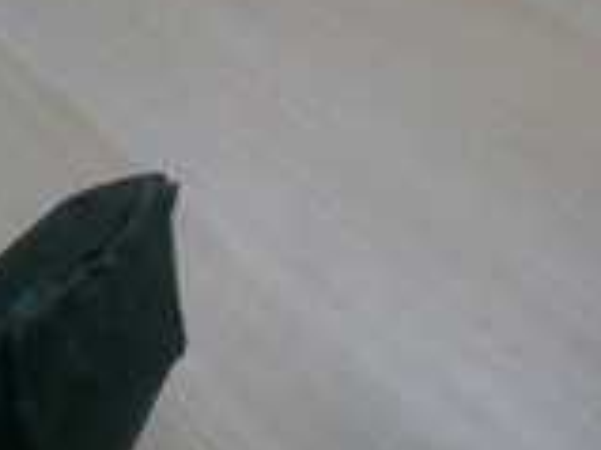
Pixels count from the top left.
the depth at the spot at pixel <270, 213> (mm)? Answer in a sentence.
The camera is separated from the spot at pixel <270, 213> by 148mm.
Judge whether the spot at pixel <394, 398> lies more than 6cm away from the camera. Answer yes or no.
yes
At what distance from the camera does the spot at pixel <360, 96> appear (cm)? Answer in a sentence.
From the viewpoint of this photo, the spot at pixel <360, 96> is 16.0cm away.
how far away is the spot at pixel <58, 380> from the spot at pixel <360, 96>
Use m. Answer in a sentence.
Going straight from the spot at pixel <360, 96> to the spot at pixel <58, 380> covers 0.100m.
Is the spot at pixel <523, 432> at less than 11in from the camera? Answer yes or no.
yes
